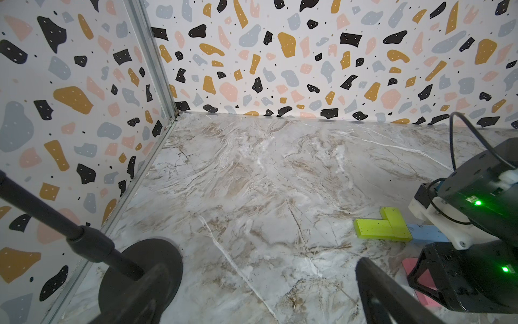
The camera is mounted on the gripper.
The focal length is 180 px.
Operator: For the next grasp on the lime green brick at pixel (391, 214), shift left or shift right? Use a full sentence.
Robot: The lime green brick at pixel (391, 214) lies to the gripper's right.
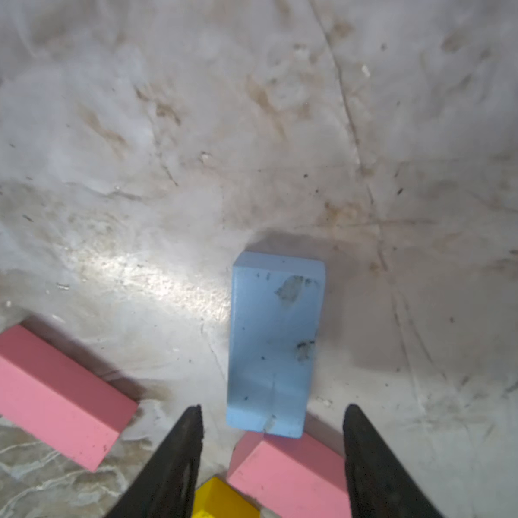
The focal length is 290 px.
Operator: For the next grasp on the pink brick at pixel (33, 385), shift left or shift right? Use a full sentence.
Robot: The pink brick at pixel (33, 385) lies to the gripper's left.
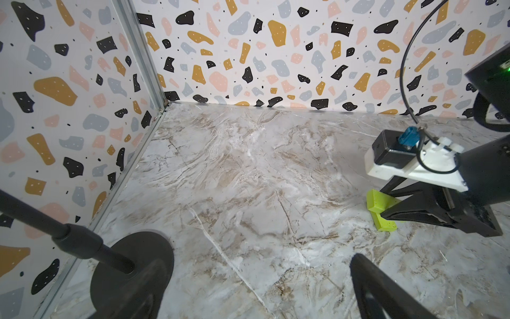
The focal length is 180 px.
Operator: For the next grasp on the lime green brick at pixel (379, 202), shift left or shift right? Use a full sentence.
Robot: The lime green brick at pixel (379, 202) lies to the gripper's right.
